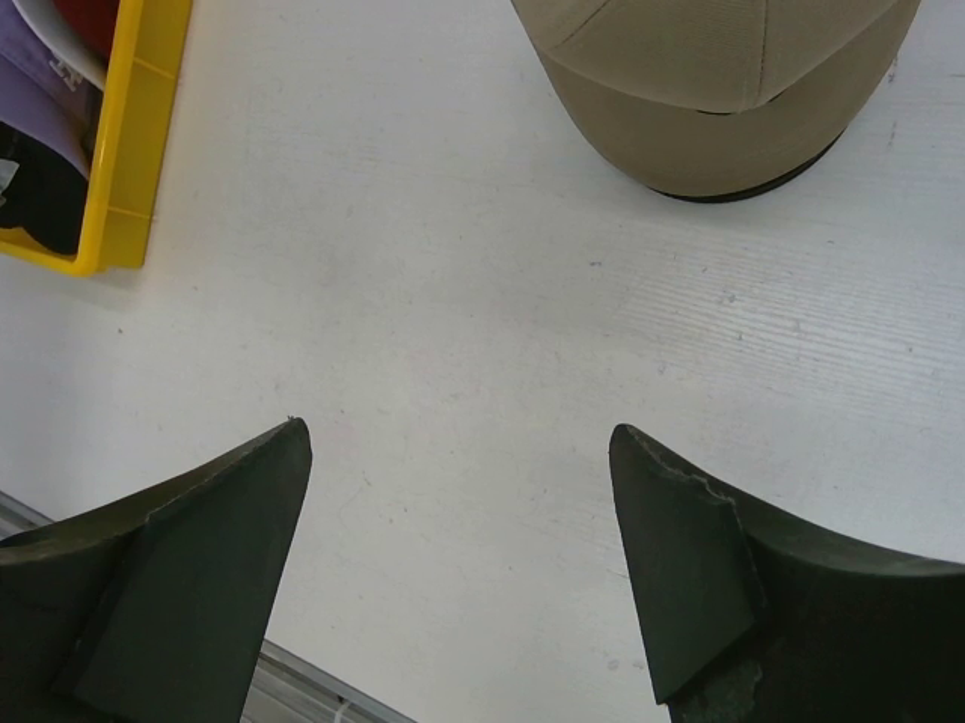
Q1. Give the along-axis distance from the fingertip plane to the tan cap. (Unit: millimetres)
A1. 118

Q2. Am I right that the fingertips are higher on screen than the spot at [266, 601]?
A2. yes

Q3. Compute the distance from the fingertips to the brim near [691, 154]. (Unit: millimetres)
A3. 223

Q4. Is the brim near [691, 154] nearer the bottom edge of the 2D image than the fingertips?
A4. no

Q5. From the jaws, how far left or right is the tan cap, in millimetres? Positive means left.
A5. -84

